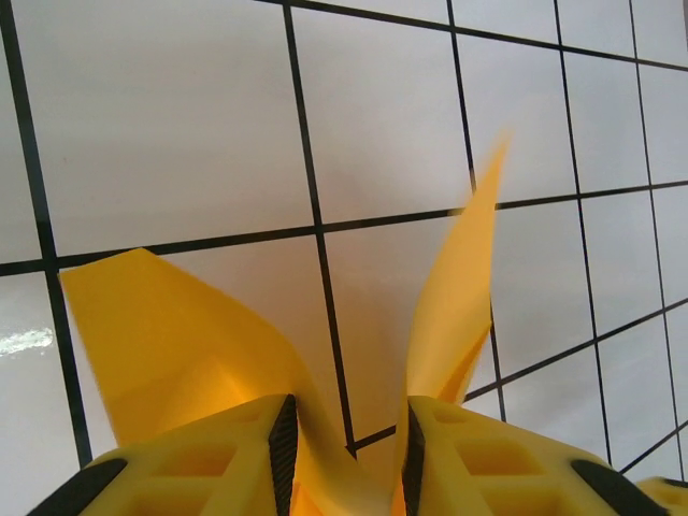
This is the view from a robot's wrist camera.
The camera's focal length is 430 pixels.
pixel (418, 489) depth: 3 in
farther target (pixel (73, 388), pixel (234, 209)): Pixel (234, 209)
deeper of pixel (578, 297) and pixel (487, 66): Pixel (578, 297)
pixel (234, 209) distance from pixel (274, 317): 2 in
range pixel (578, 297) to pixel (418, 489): 10 in
